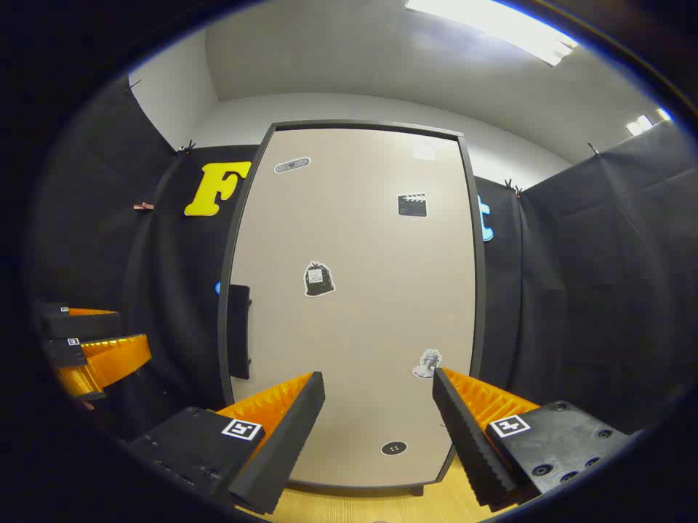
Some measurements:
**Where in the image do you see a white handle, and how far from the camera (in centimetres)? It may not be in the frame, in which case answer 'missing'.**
missing

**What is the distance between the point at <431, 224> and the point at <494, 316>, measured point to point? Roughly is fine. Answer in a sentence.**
The point at <494, 316> lies at a distance from the point at <431, 224> of about 88 centimetres.

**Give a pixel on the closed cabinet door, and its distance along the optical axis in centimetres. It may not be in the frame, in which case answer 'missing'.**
<358, 305>, 31 centimetres

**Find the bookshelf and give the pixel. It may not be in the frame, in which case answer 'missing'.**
missing

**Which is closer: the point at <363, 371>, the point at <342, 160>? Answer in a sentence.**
Looking at the point at <363, 371> and the point at <342, 160>, what sits nearer the lens is the point at <363, 371>.

